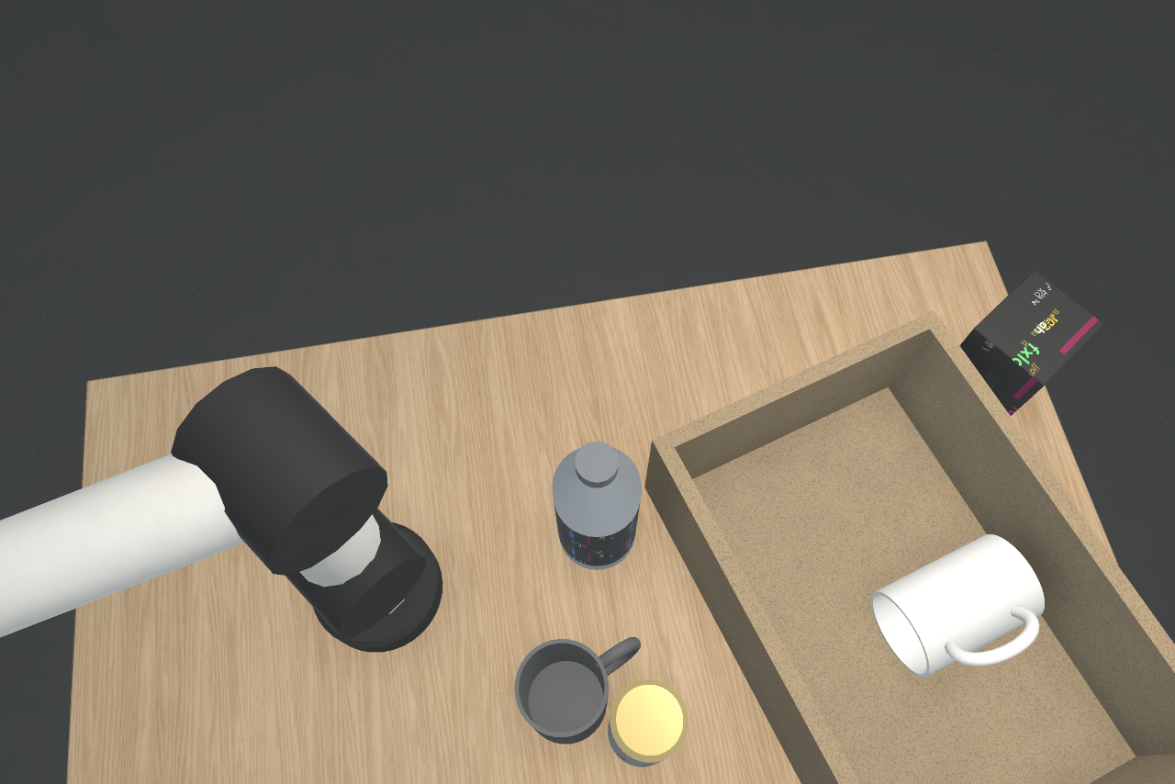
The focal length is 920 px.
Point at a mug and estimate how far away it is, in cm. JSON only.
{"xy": [961, 608], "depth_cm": 69.8}
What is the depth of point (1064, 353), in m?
0.728
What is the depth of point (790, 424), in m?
0.809
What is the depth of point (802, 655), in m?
0.757
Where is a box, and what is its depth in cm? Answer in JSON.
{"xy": [1028, 340], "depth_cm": 73.3}
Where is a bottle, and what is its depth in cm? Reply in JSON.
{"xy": [597, 505], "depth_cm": 65.4}
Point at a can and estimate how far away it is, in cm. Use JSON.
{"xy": [647, 722], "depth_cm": 61.3}
